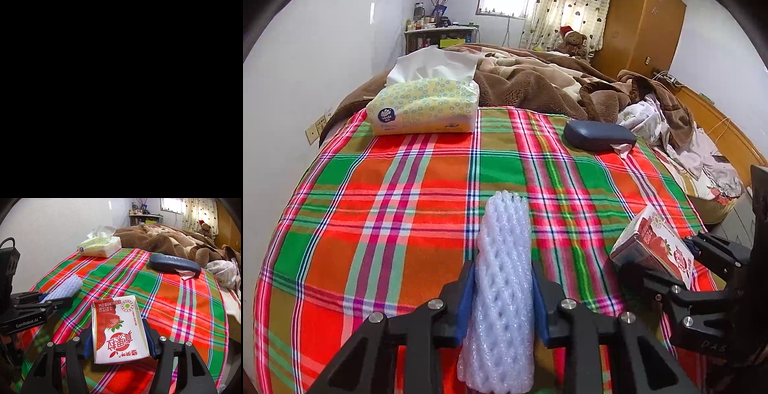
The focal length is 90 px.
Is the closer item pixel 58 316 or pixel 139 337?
pixel 139 337

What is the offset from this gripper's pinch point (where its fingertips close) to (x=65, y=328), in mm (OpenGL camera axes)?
(-88, -14, -1)

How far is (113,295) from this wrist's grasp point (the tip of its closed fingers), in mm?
53

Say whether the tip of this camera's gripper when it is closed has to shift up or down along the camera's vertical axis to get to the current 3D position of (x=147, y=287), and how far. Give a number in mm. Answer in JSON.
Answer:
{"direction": "up", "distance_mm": 57}

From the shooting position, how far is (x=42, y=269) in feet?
2.350

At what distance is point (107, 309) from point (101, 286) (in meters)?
0.094

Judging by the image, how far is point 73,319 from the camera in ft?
0.458

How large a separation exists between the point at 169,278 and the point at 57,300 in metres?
0.220

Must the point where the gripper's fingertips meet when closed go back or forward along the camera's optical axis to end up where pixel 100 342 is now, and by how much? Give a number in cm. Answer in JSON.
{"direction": "back", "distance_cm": 5.1}

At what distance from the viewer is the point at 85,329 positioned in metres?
0.088

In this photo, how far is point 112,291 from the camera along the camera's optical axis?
0.171 meters

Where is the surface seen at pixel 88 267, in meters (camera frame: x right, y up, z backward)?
(-0.082, 0.083, -0.241)

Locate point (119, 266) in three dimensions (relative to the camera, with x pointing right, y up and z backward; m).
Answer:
(0.004, 0.081, -0.226)

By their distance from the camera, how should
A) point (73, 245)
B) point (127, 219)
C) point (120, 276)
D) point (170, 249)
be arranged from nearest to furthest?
point (120, 276)
point (170, 249)
point (73, 245)
point (127, 219)

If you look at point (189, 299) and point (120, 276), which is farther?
point (120, 276)

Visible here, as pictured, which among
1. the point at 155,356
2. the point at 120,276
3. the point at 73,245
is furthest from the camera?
the point at 73,245

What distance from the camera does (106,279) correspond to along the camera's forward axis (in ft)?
0.642

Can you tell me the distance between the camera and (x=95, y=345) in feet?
0.250

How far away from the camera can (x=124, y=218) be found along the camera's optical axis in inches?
56.31

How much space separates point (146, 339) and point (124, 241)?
41.1cm

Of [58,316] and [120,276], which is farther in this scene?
[120,276]

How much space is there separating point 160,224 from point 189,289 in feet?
5.055

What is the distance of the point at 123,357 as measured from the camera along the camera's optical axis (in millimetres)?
67

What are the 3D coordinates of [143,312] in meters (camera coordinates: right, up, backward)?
(0.039, -0.022, -0.135)

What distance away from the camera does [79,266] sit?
0.845ft

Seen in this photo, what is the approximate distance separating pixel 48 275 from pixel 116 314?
12.67 inches

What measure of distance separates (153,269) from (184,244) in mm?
485
